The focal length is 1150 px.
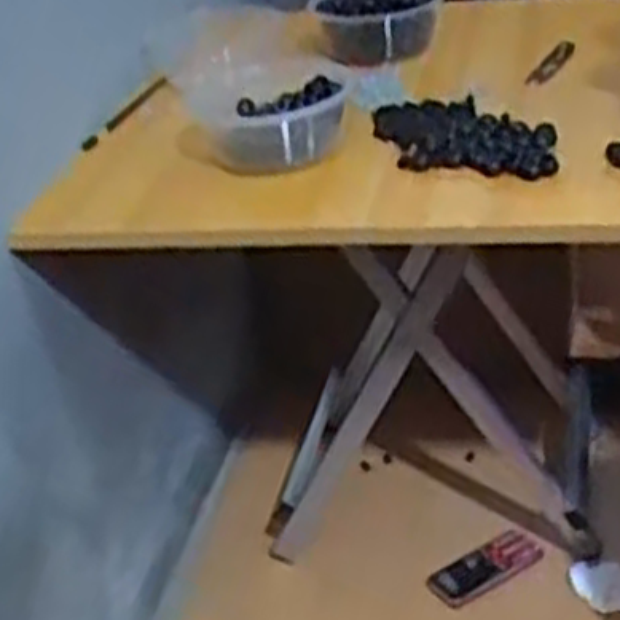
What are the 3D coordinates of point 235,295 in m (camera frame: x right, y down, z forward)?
(-0.113, -0.021, 1.752)

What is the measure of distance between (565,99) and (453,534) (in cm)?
54.1

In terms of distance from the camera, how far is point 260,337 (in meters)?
1.83

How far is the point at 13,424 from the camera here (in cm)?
99.2

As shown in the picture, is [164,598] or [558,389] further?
[558,389]

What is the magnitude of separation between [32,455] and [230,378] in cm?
86.3

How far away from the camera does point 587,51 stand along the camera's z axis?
3.981 feet

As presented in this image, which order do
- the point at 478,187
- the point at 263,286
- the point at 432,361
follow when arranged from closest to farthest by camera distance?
the point at 478,187 → the point at 432,361 → the point at 263,286

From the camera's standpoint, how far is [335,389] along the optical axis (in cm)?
144.9

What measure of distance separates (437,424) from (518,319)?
0.17 metres

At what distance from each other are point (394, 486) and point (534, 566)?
0.24 metres

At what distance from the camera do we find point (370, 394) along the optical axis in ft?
4.65

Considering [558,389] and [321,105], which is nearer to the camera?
[321,105]

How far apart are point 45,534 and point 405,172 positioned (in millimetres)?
454

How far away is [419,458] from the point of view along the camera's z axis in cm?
145.5

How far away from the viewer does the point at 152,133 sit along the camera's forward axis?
1126 mm

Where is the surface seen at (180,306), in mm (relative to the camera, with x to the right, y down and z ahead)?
(-194, -4, 1752)

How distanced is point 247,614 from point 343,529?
0.17m

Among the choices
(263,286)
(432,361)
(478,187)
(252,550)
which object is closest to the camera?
(478,187)

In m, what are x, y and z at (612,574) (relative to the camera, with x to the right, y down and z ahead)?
(0.322, 0.281, 1.187)

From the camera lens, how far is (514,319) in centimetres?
138.7

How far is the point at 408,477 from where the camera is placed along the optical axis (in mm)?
1433

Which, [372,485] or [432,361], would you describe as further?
[372,485]
